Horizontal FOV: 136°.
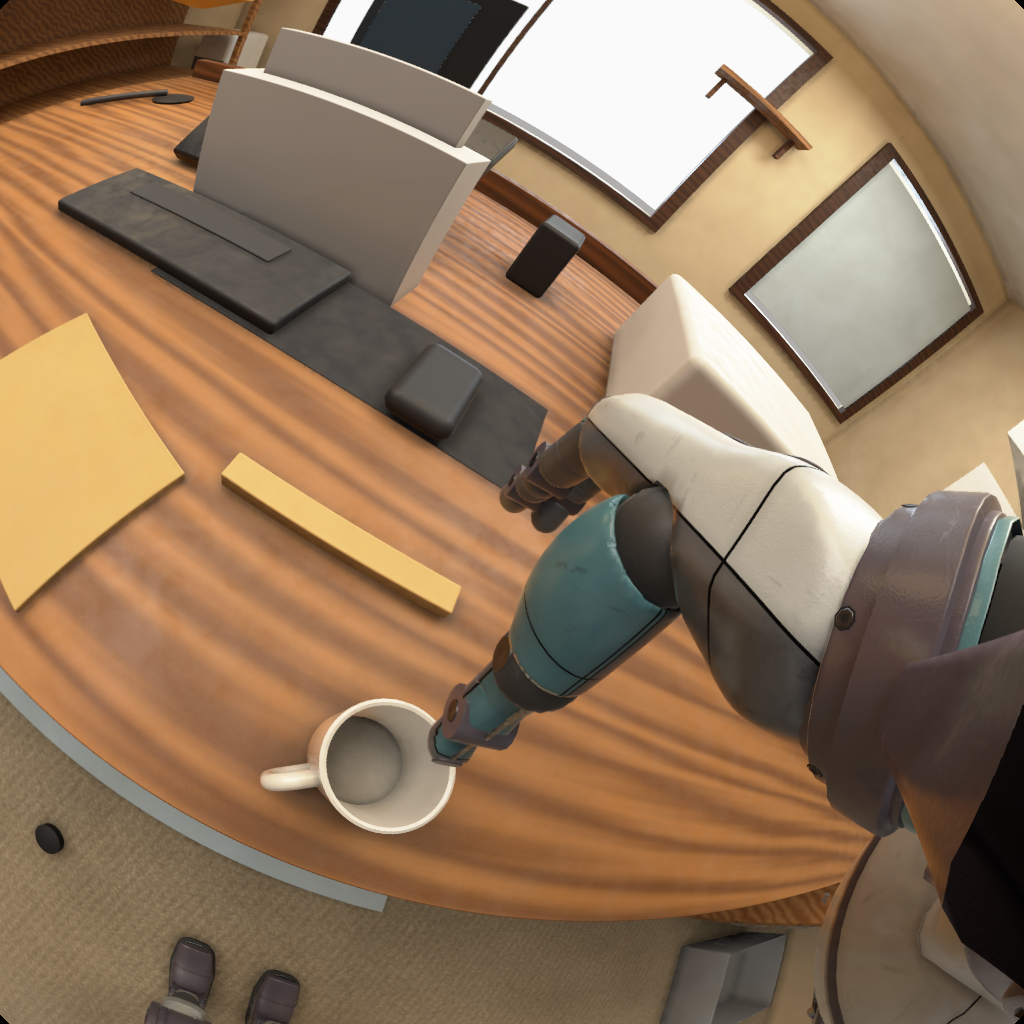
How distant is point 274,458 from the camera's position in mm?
365

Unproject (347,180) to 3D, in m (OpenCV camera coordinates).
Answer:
(-0.215, -0.433, 0.420)

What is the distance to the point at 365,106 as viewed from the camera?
1.218 feet

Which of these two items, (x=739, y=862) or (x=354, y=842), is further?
(x=739, y=862)

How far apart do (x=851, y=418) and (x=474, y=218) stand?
11.078 feet

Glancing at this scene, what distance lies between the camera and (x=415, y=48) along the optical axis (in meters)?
0.47

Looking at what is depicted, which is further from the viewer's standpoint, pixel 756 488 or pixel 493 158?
pixel 493 158

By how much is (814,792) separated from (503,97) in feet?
11.01

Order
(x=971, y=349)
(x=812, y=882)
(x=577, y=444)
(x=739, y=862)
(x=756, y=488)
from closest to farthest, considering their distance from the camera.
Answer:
(x=756, y=488) → (x=577, y=444) → (x=739, y=862) → (x=812, y=882) → (x=971, y=349)

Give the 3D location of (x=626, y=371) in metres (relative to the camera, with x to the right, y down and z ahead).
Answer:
(0.197, -0.242, 0.702)

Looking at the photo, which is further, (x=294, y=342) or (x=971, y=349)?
(x=971, y=349)

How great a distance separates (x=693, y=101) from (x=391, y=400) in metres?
2.76

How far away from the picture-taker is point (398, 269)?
1.679 ft

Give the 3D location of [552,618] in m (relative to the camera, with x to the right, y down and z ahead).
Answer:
(0.010, 0.027, 0.106)

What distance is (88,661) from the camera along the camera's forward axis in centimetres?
19.6

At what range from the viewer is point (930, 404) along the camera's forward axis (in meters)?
2.02

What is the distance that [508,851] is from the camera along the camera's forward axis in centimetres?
29.8

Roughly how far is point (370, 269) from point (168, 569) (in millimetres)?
466

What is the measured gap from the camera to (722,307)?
2.50 m

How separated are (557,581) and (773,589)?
5.3cm

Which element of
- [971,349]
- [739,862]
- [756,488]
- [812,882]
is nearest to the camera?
[756,488]

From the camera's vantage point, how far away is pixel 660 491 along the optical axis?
98 mm

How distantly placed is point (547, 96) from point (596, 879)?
317.8 cm
